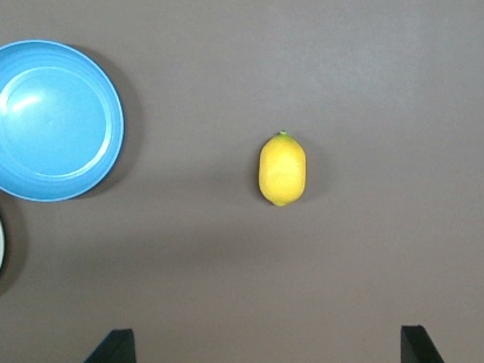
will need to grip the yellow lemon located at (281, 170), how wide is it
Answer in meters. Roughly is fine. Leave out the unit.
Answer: 0.06
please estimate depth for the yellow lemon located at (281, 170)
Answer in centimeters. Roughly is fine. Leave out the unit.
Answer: 54
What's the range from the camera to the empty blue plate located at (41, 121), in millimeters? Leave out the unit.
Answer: 567
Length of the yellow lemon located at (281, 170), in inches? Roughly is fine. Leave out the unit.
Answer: 4
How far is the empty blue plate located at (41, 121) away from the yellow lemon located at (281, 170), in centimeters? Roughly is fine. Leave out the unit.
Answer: 31
